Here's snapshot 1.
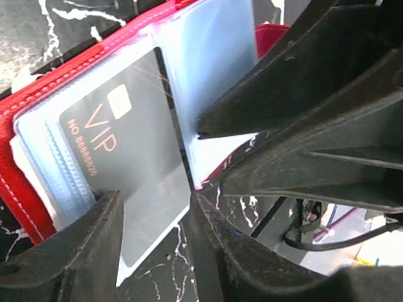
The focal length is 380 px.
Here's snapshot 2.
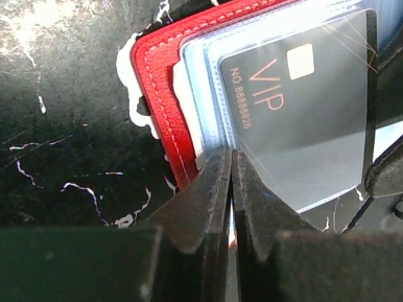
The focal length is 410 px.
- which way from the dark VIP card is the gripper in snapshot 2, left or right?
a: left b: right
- a
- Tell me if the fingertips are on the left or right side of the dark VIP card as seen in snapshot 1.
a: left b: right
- b
